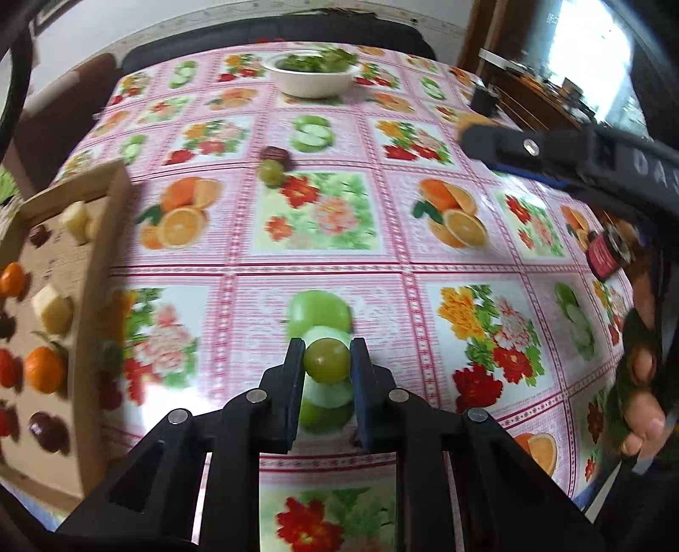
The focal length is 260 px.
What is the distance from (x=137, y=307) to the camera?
149mm

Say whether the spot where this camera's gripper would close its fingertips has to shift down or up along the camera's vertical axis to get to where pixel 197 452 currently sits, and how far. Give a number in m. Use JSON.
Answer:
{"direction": "down", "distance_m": 0.019}

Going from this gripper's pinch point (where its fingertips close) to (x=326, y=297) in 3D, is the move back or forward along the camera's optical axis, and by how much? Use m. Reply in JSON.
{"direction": "forward", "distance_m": 0.036}

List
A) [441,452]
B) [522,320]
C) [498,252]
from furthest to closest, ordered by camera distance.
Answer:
[498,252], [522,320], [441,452]

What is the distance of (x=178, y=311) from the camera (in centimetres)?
15.2

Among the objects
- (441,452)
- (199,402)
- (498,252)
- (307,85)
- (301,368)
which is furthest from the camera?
(307,85)

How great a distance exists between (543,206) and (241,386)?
0.387 m

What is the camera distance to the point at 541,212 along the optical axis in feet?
0.792

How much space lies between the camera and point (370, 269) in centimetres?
18.0

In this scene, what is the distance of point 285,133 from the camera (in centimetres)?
26.3

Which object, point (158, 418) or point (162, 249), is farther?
point (162, 249)

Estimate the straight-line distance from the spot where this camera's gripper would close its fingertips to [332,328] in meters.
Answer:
0.026

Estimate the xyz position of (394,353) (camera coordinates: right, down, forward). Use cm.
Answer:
(4.1, 4.5, 15.0)

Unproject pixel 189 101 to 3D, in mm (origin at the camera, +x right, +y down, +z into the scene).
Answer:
(-225, -289, 312)

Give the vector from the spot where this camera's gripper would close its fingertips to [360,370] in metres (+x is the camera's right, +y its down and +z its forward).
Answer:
(0.013, 0.000, -0.036)

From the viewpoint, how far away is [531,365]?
0.472ft

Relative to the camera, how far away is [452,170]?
0.257m

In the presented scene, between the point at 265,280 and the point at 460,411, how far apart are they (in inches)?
5.94

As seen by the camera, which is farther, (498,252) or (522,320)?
(498,252)

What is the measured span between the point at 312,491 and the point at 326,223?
0.181m

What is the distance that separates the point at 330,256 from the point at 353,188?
79 mm

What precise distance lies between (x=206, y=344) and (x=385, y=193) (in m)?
0.189

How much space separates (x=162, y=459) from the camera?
4.6cm

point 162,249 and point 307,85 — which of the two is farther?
point 307,85

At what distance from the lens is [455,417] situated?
0.228 feet

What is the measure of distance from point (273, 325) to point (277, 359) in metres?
0.021

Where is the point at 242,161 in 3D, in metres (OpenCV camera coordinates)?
(-0.084, -0.116, 0.235)
